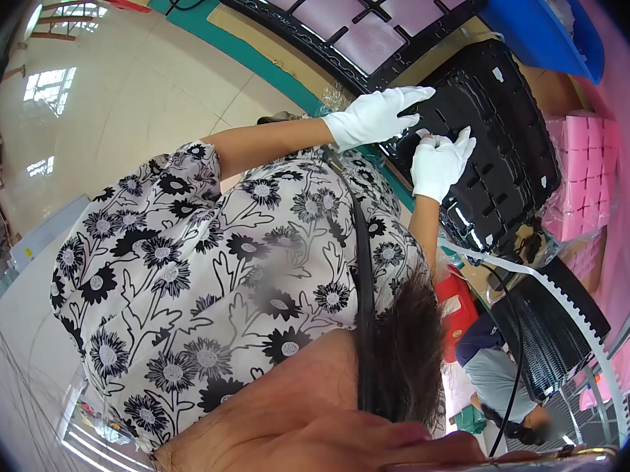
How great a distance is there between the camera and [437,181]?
1.009 feet

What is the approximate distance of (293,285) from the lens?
0.474 ft

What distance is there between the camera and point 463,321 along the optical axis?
1305mm

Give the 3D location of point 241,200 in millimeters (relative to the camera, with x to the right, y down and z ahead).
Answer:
(-45, -22, 144)

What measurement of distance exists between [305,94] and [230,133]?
20.8cm

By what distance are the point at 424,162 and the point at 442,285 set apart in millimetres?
1513

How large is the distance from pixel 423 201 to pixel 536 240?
61.8 cm

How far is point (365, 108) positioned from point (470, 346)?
141.5cm

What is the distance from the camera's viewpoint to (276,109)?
1129 millimetres

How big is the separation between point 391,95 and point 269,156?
190 millimetres

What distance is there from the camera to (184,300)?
101 mm

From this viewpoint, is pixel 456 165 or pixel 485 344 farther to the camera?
pixel 485 344

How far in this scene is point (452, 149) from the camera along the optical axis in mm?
298

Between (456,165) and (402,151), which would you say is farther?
(402,151)

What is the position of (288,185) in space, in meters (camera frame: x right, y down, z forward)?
(-0.018, -0.035, 0.165)

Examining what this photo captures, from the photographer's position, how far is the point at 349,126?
29.7cm

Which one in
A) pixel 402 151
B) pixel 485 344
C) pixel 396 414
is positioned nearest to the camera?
pixel 396 414

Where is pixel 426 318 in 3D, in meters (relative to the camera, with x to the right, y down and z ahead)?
(0.087, 0.064, 0.168)

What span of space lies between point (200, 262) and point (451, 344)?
1541 mm

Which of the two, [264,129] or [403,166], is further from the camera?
[403,166]

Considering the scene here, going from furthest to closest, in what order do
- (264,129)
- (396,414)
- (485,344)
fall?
(485,344) > (264,129) > (396,414)

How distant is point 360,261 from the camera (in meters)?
0.189

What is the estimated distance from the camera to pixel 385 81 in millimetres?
295
